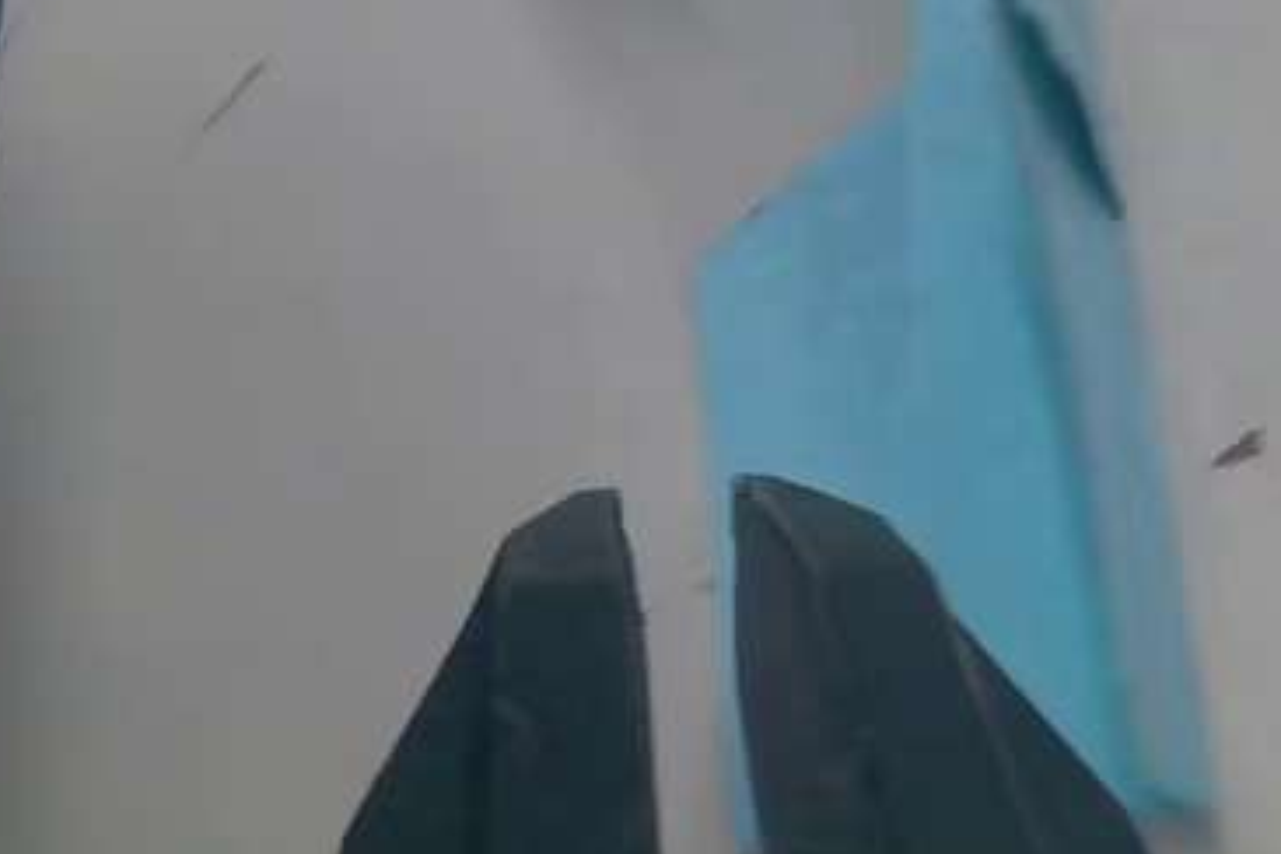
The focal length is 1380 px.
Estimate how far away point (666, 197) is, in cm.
19.1
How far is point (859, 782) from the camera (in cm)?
6.7
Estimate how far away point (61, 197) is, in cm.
21.2
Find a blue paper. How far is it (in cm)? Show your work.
Pixel: (922, 320)
Opposite edges: (704, 369), (1140, 329)
Size in pixels = sqrt((1140 - 704)**2 + (369 - 329)**2) = 438 px
True size ~ 5.3 cm
Distance = focal length * true size / size in pixels = 1380 * 5.3 / 438 = 16.7 cm
